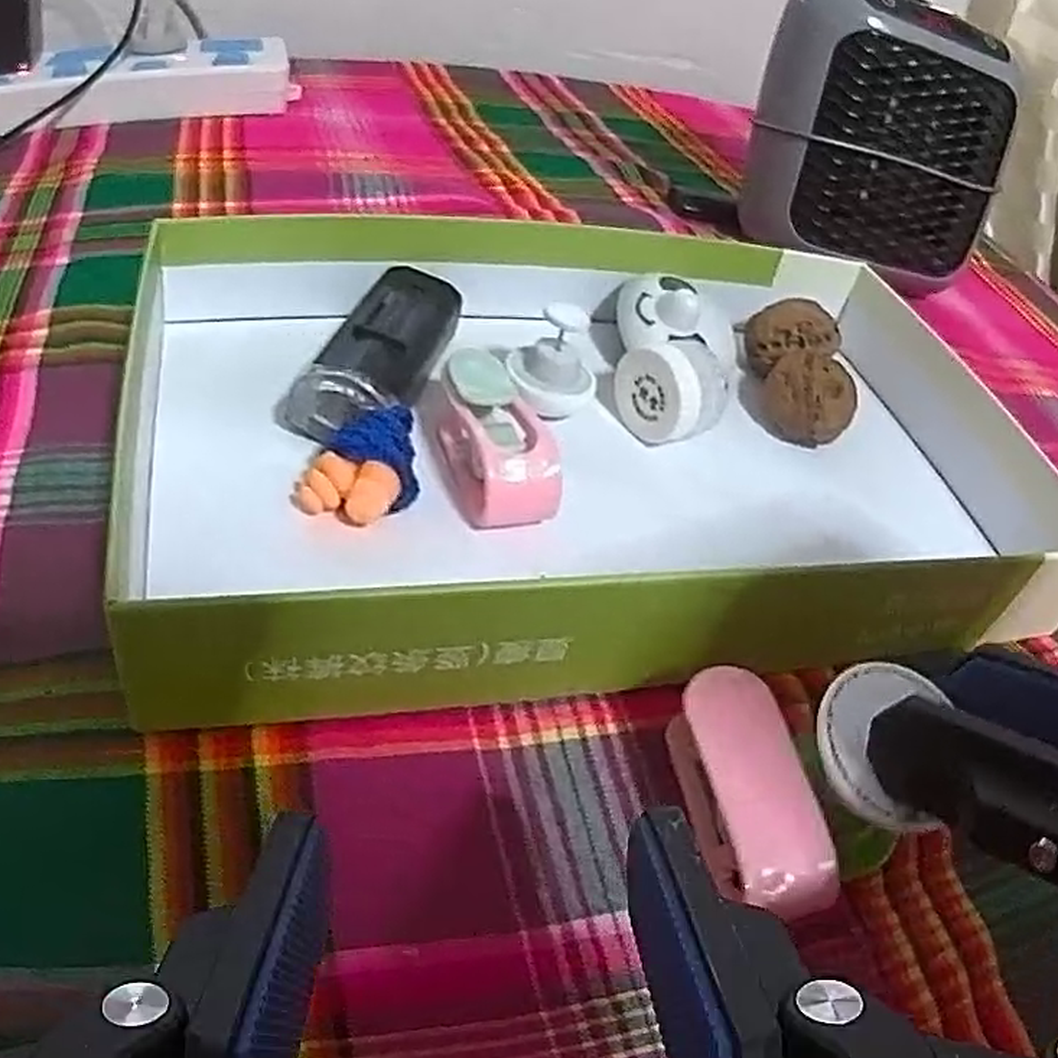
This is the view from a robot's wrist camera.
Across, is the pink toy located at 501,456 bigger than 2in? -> no
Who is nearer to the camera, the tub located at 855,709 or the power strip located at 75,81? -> the tub
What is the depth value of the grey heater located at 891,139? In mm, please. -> about 294mm
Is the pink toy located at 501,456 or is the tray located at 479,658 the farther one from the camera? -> the pink toy
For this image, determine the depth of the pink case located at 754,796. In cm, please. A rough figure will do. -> about 15cm
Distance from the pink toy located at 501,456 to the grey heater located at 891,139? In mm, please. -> about 245mm
